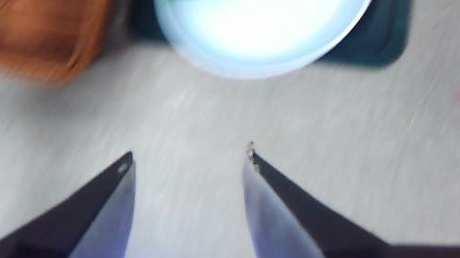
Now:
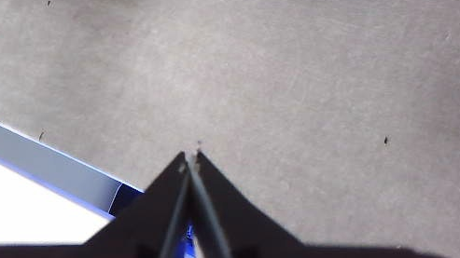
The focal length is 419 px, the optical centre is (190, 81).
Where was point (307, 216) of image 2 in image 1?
out of view
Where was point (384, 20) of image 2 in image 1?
[344, 108]
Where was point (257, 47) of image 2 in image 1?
[220, 152]
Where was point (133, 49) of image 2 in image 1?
[96, 170]
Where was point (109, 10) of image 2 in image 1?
[67, 131]
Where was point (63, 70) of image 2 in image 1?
[29, 201]
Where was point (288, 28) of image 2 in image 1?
[249, 128]
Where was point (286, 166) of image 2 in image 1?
out of view
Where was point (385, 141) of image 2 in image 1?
hidden
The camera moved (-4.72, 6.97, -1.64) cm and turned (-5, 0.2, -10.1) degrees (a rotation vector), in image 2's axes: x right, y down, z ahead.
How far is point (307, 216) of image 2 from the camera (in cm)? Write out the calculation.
In image 1: out of view, so can't triangulate
Estimated depth ≈ 36.6 cm
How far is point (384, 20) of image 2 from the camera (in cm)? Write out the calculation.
In image 1: (344, 108)
Lens distortion: small
Corrected for the turn = (344, 108) rotated by (5, -0.2, 10.1) degrees = (338, 98)
Disparity in y = 98 - 20 = 78 px
Pixels from centre = 98 - 81 = 17 px
Depth = (focal length · move down - pixels from centre · move ahead) / disparity = (419 · 6.97 - 17 · (-1.64)) / 78 = (2920.43 - (-27.88)) / 78 = 2948.31 / 78 = 37.8 cm
